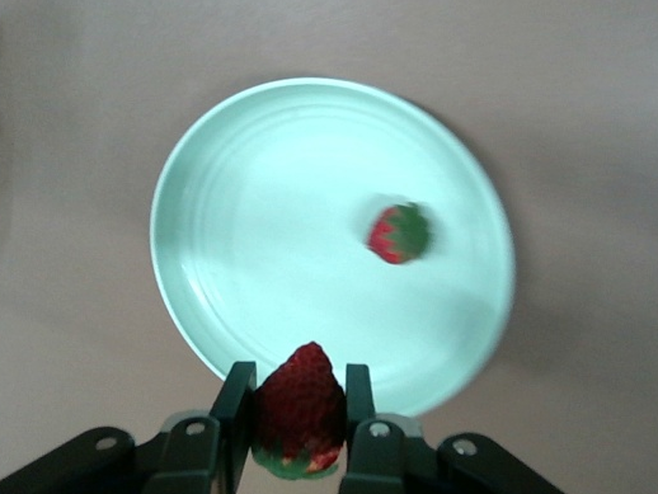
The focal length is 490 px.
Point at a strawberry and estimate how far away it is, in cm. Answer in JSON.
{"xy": [300, 404], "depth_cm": 13.9}
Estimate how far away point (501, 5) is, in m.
0.226
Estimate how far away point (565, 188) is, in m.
0.243
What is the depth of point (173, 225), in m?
0.287
